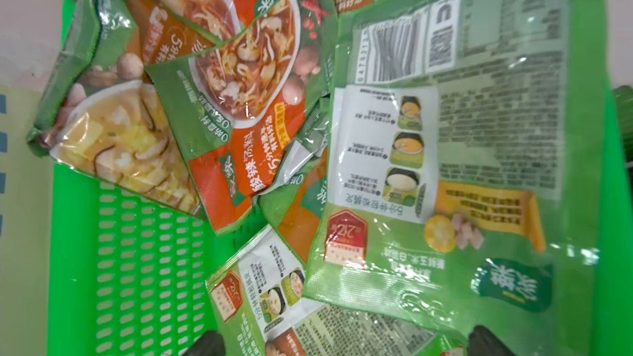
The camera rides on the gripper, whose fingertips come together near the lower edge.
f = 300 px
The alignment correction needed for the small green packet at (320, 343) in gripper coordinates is 1.3 cm to the left and 6.5 cm down.
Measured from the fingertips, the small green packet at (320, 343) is 8.1 cm away.
